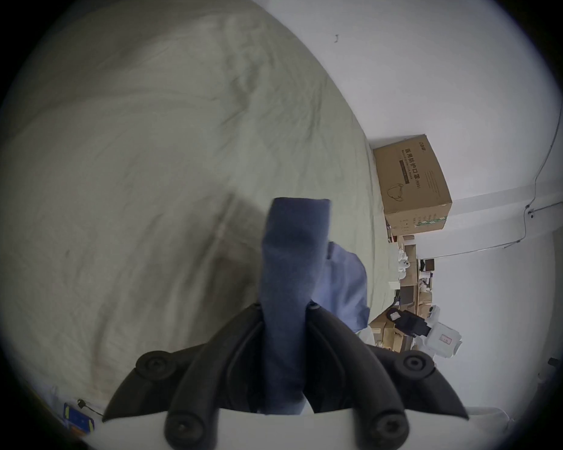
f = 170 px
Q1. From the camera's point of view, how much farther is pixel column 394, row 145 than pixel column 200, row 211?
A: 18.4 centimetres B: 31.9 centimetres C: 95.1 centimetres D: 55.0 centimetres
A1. C

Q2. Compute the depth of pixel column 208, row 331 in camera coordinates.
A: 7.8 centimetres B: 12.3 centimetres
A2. B

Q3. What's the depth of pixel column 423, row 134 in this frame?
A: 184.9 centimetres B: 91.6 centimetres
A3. B

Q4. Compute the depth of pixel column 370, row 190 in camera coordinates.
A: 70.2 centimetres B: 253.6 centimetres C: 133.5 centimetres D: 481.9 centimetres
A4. A

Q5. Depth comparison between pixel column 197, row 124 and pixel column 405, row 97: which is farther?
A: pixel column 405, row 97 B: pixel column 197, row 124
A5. A

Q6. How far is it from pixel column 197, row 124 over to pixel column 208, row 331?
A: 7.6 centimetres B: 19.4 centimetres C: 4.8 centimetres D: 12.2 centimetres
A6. B

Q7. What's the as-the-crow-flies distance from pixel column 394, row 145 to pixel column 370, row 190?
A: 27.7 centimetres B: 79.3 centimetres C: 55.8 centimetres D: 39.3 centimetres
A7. B

